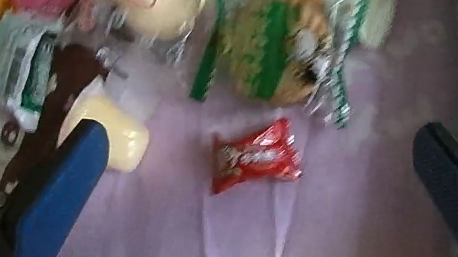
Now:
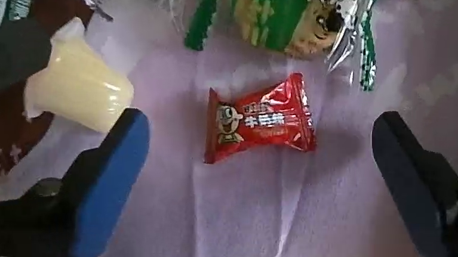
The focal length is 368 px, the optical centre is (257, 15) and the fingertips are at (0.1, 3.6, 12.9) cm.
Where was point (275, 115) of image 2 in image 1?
[267, 152]
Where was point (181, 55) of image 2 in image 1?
[187, 106]
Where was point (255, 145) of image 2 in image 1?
[252, 177]
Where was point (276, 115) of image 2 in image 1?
[268, 152]
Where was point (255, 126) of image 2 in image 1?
[250, 162]
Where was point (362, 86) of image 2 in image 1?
[337, 125]
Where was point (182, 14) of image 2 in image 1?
[186, 72]
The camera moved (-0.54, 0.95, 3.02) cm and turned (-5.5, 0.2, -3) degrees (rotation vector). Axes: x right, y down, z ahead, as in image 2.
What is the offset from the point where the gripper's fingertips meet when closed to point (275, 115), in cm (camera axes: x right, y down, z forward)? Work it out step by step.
Match in image 1: (267, 152)
Lens distortion: small
With the camera's turn undone = (267, 152) rotated by (5.5, -0.2, 3) degrees = (259, 113)
Disparity in x = 259 - 275 = -16 px
Pixels from centre = 259 - 257 = 2 px
Depth = (focal length * move right - pixels from centre * move ahead) / disparity = (368 * (-0.54) - 2 * 3.02) / (-16) = (-198.72 - 6.04) / (-16) = -204.76 / (-16) = 12.8 cm
Right of the camera = (x - centre x) * depth / focal length = (275 - 257) * 12.8 / 368 = 0.6 cm
Down from the camera = (y - centre y) * depth / focal length = (115 - 15) * 12.8 / 368 = 3.5 cm
From the fingertips = (right, down, depth) - fingertips = (0.6, 3.5, 12.8) - (0.1, 3.6, 12.9) = (0.5, -0.1, -0.1) cm
Between the fingers? yes
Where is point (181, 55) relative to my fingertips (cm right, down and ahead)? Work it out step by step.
Match in image 1: (187, 106)
Lens distortion: too large to triangulate
Depth by eye ≈ 15.4 cm
Right of the camera = (x - centre x) * depth / focal length = (181 - 257) * 15.4 / 368 = -3.2 cm
Down from the camera = (y - centre y) * depth / focal length = (55 - 15) * 15.4 / 368 = 1.7 cm
From the fingertips = (right, down, depth) - fingertips = (-3.2, 1.7, 15.4) - (0.1, 3.6, 12.9) = (-3.3, -1.9, 2.5) cm
Between the fingers? no
